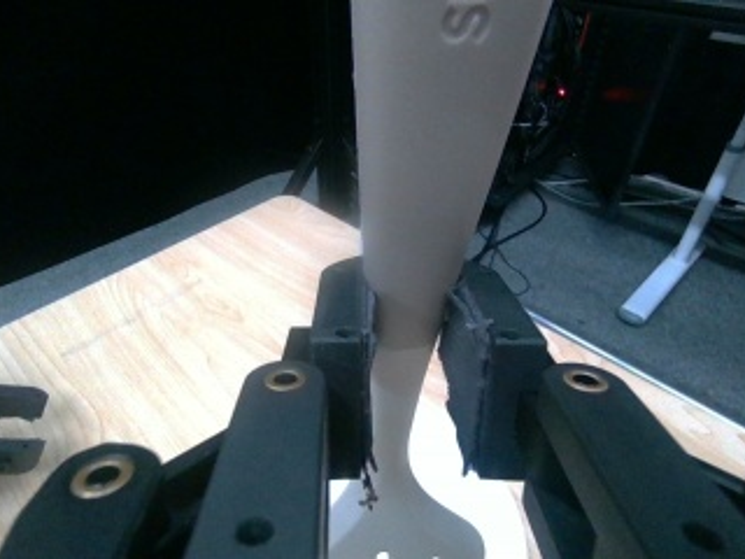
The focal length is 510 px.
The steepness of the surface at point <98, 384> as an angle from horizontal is 0°.
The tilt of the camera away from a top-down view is 52°.
